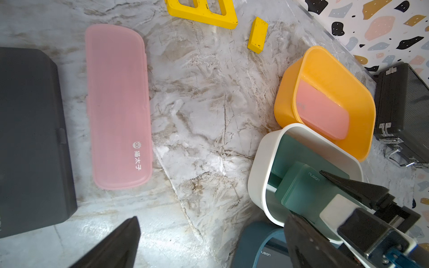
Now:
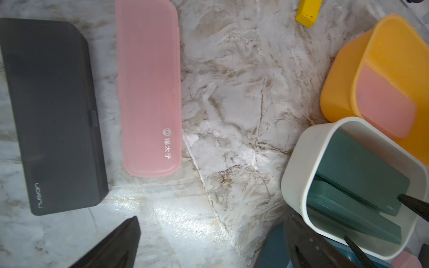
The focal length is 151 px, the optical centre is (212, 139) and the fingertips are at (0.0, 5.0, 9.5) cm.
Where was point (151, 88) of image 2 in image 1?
[120, 105]
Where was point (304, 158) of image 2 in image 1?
[262, 161]
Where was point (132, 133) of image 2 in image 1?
[102, 148]
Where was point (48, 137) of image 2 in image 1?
[12, 157]
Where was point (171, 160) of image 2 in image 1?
[142, 171]
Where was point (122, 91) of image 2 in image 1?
[92, 109]
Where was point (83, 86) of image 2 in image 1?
[52, 106]
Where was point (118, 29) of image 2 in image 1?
[88, 55]
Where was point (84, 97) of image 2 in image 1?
[52, 116]
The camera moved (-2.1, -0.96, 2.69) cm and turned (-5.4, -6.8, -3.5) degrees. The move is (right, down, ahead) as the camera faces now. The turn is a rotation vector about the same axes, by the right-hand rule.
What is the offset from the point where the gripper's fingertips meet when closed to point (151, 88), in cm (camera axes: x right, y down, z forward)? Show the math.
Match in image 1: (120, 105)
Lens distortion: small
With the camera's turn undone = (120, 105) rotated by (5.4, 6.8, 3.5) degrees = (143, 87)
Parallax in x = 143 − 151 = -8 px, too small to triangulate
Depth by eye ≈ 19.3 cm
Right of the camera ≈ -7.8 cm
Down from the camera ≈ -6.1 cm
Offset = (right, down, depth) − fingertips = (-7.8, -6.1, 19.3) − (0.0, 5.0, 9.5) = (-7.8, -11.1, 9.8) cm
Between the fingers? no
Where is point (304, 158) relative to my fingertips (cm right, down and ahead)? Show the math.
Match in image 1: (262, 161)
Lens distortion: small
With the camera's turn undone = (262, 161) rotated by (5.4, 6.8, 3.5) degrees = (281, 151)
Parallax in x = 281 − 304 = -23 px
Pixels from centre = 281 − 212 = 69 px
Depth = (focal length × move right − pixels from centre × move ahead) / parallax = (151 × (-2.1) − 69 × 2.69) / (-23) = (-317.1 − 185.61) / (-23) = -502.71 / (-23) = 21.9 cm
Right of the camera ≈ 13.5 cm
Down from the camera ≈ 2.6 cm
Offset = (right, down, depth) − fingertips = (13.5, 2.6, 21.9) − (0.0, 5.0, 9.5) = (13.5, -2.4, 12.4) cm
Between the fingers? no
